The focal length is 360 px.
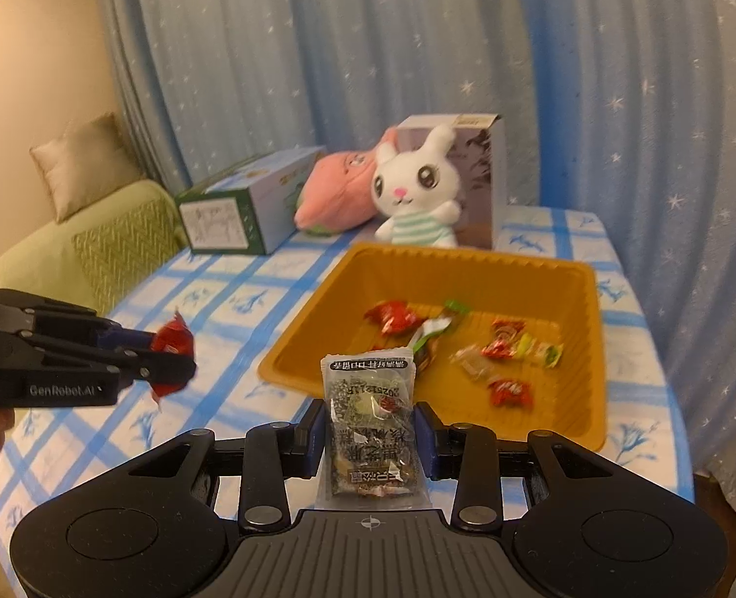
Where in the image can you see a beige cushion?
(85,164)

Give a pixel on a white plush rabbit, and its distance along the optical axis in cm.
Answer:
[416,191], 43.4 cm

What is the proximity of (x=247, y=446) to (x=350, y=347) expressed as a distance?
1.021ft

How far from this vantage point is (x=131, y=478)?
5.8 centimetres

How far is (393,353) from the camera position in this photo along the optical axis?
0.150 meters

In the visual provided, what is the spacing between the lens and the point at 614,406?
0.270 m

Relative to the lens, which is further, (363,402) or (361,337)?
(361,337)

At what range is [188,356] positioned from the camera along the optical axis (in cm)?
18.8

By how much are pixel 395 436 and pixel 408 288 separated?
1.001 feet

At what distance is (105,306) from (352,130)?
1089 millimetres

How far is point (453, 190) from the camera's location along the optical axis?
0.435m

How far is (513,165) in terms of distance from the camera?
61.4 cm

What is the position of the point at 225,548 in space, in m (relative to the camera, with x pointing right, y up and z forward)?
(-0.023, -0.040, 0.046)

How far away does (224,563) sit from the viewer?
1.67 inches

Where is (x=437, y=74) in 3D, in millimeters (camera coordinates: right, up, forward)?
(126, 413, 574)

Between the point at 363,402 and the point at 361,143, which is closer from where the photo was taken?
the point at 363,402

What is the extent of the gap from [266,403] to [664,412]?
15.55 inches

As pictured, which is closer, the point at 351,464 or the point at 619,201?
the point at 351,464

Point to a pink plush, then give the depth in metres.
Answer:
[338,193], 0.567 metres

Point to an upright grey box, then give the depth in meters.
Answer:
(472,179), 0.469 meters

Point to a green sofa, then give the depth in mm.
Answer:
(77, 248), 1046 mm

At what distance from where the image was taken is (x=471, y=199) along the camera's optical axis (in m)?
0.486

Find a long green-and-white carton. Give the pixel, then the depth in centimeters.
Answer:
(239,213), 57.8 centimeters
